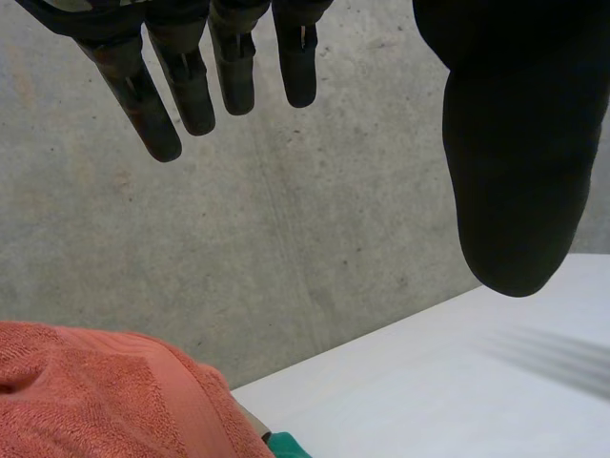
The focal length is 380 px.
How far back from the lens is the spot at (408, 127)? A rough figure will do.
80 cm
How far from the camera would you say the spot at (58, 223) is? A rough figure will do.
60 cm
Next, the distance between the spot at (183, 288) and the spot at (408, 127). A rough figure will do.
56 cm
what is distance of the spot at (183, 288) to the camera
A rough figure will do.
65 cm
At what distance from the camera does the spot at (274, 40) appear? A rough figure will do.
72 cm
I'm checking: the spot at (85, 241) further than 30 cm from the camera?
yes
